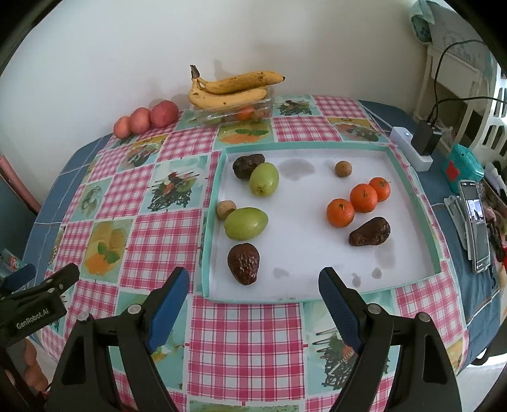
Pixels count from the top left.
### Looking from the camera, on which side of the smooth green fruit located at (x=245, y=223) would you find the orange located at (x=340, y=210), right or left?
right

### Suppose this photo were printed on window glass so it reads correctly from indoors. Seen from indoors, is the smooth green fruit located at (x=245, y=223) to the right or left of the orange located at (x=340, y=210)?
left

